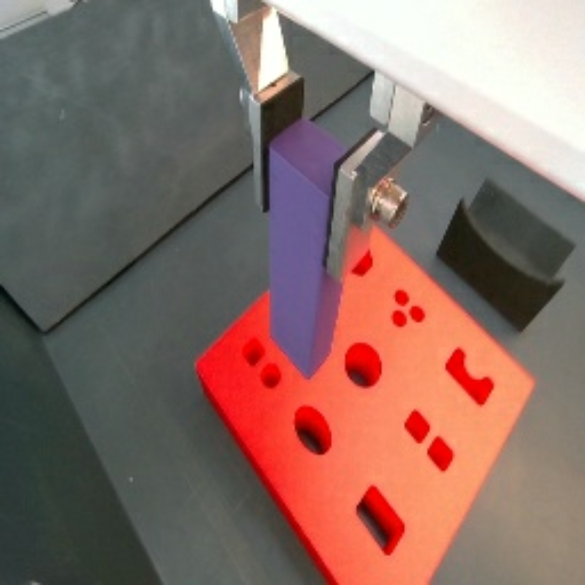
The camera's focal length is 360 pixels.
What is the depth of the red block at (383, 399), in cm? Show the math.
Physical size ≈ 23.2 cm
Edge pixels: (279, 504), (468, 315)
Apparent size = sqrt((468 - 279)^2 + (504 - 315)^2) = 267 px
Distance from the camera = focal length * physical size / apparent size = 360 * 23.2 / 267 = 31.3 cm
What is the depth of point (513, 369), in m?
0.339
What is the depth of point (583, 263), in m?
0.458
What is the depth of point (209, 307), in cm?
41.5
